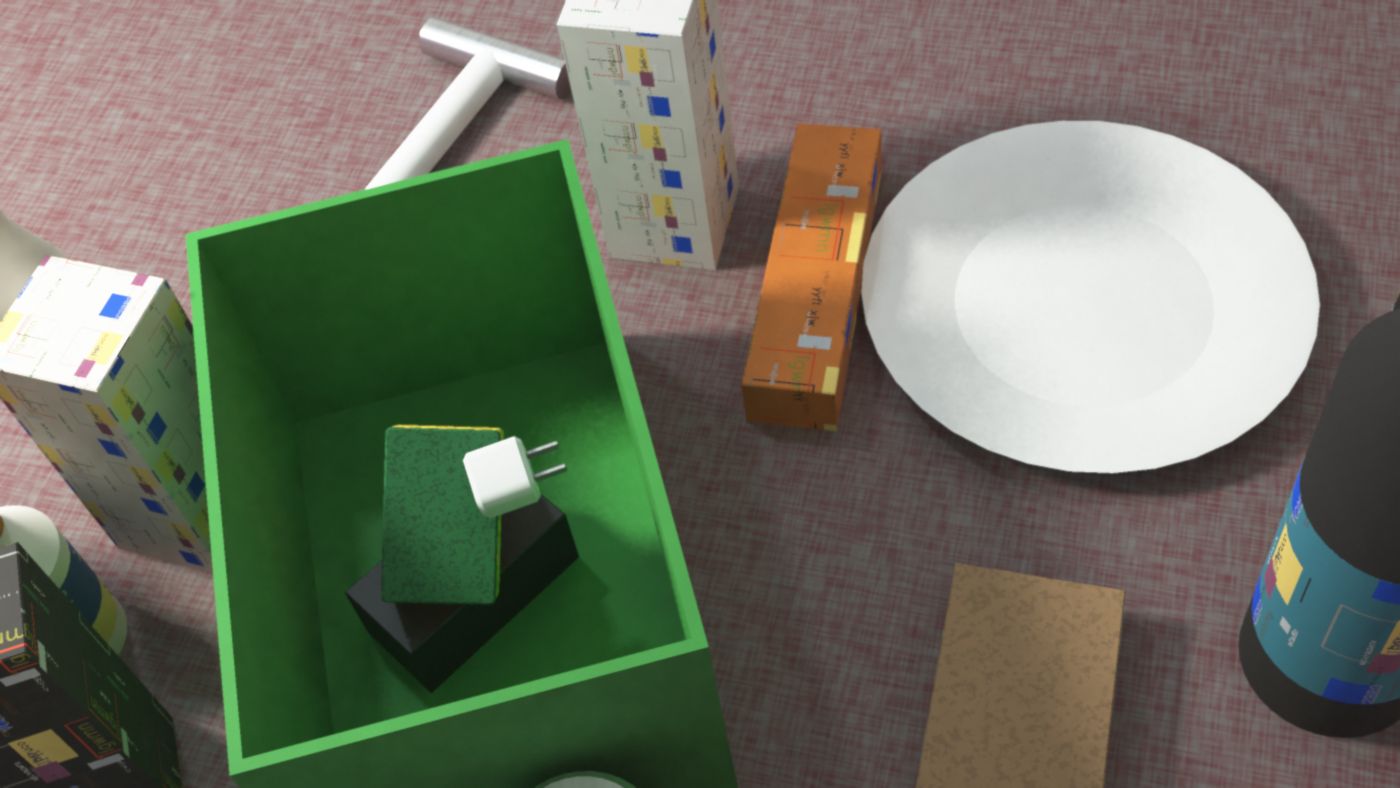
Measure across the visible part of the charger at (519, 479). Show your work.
True size: about 3.3 cm
Edges: (506, 440), (528, 504)
Size in the image = sqrt((528 - 506)^2 + (504 - 440)^2) = 68 px
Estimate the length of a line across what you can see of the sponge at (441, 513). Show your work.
True size: about 8.7 cm
Edges: (439, 603), (444, 426)
Size in the image = sqrt((444 - 439)^2 + (603 - 426)^2) = 177 px
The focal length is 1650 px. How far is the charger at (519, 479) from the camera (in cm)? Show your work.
Distance = focal length * true size / size in the image = 1650 * 3.3 / 68 = 80.1 cm
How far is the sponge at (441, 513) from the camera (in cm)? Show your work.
Distance = focal length * true size / size in the image = 1650 * 8.7 / 177 = 81.1 cm
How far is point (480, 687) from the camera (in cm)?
86.1
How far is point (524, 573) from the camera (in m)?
0.863
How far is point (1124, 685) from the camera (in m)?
0.830
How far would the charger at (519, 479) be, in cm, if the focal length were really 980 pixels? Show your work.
Distance = focal length * true size / size in the image = 980 * 3.3 / 68 = 47.6 cm
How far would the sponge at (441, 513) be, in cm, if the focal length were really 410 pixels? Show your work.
Distance = focal length * true size / size in the image = 410 * 8.7 / 177 = 20.2 cm
